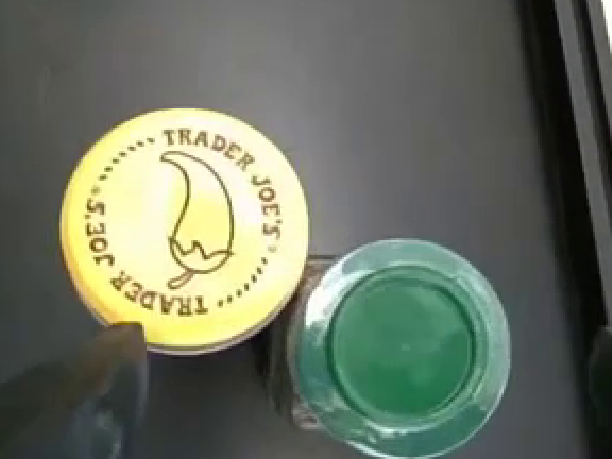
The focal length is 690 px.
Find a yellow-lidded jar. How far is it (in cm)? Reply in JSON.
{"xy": [183, 222], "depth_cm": 13.4}
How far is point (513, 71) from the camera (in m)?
0.281
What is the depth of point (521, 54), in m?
0.283
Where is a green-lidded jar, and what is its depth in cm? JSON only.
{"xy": [392, 347], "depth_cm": 12.5}
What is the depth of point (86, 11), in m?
0.261
